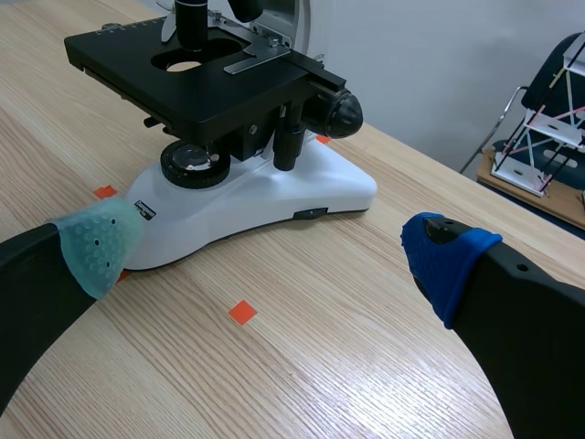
[request] Estimate how far from the lens point column 256, row 337 is.
[reply] 319mm
[request] please estimate depth for point column 400, row 399
[reply] 304mm
[request] In this image, is point column 69, row 350 over 600mm away from the camera?
[reply] nope
[request] Depth reading at point column 217, row 14?
[reply] 307mm
[request] I want to know how far point column 490, row 422 is from the camera.
[reply] 303mm
